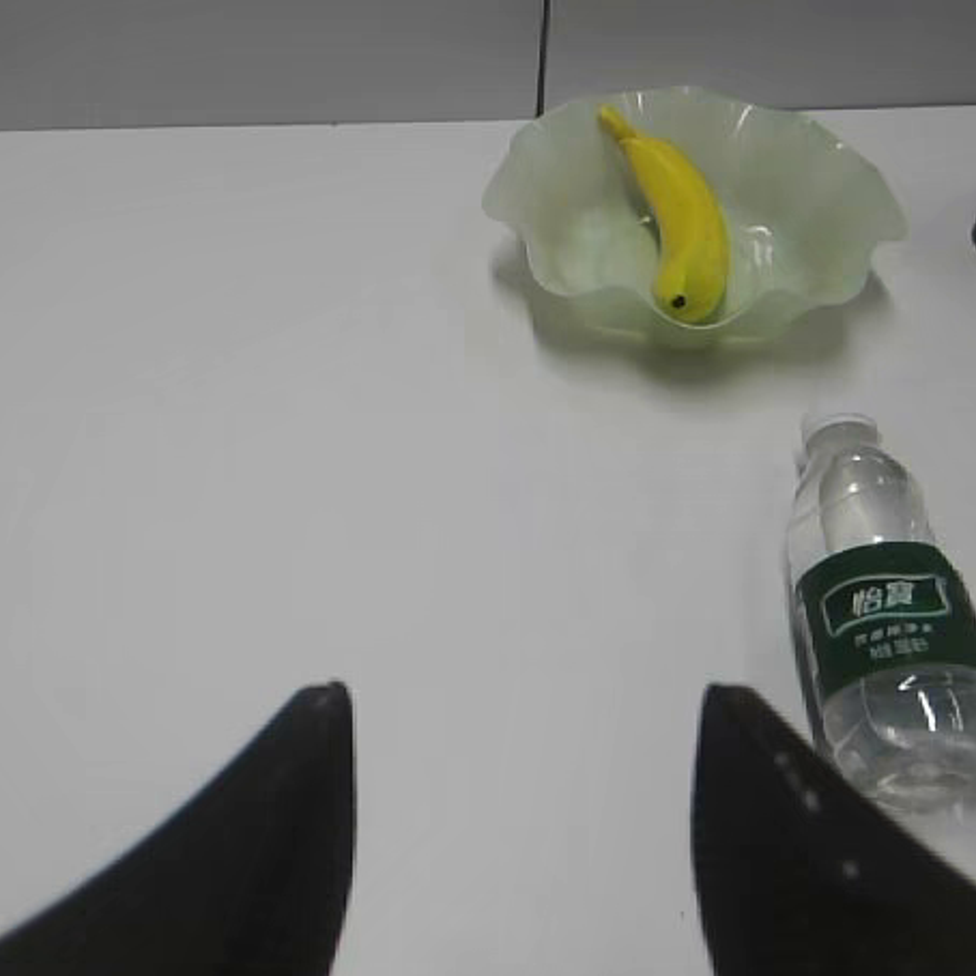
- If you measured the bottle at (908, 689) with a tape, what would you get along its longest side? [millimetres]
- 164 mm
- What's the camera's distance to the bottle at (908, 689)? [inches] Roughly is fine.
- 14 in
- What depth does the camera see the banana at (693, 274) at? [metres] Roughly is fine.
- 0.50 m
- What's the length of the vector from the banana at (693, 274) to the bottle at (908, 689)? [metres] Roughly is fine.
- 0.22 m
